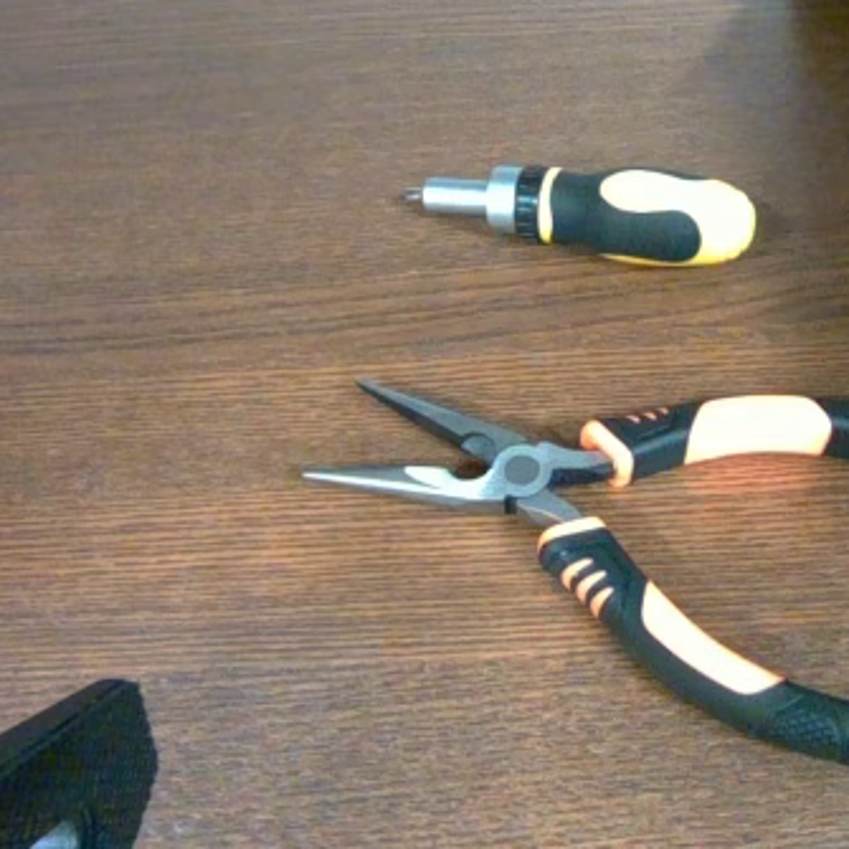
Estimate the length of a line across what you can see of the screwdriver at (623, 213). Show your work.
Physical size ≈ 11.2 cm
Edge pixels: (423, 184), (754, 232)
Apparent size = sqrt((754 - 423)^2 + (232 - 184)^2) = 334 px
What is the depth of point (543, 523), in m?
0.211
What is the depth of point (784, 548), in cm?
21.8
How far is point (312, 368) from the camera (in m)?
0.256
